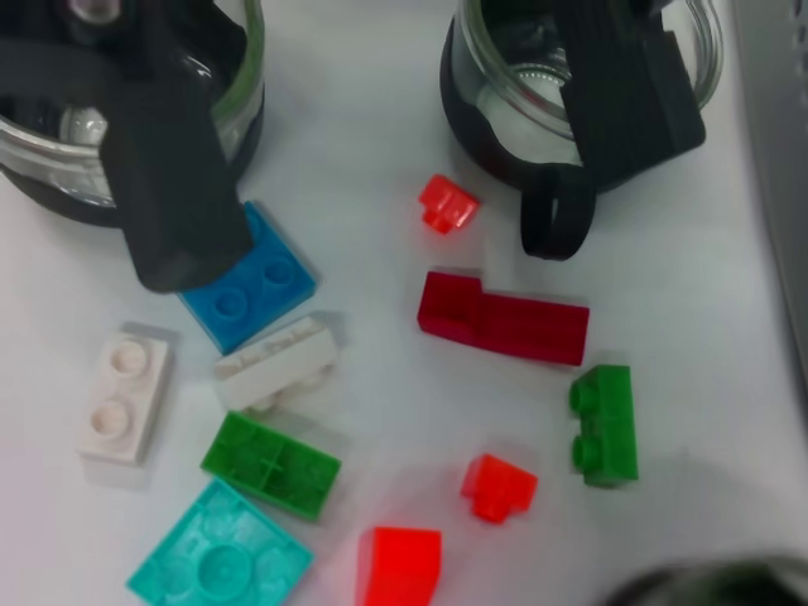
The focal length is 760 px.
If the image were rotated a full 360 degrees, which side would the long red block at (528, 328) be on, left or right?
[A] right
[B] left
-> [A]
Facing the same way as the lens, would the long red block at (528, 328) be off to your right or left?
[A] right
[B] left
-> [A]
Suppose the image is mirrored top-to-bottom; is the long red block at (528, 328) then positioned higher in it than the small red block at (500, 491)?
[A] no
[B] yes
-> [A]
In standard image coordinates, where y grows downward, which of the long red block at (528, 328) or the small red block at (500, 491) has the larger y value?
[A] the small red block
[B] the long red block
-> [A]
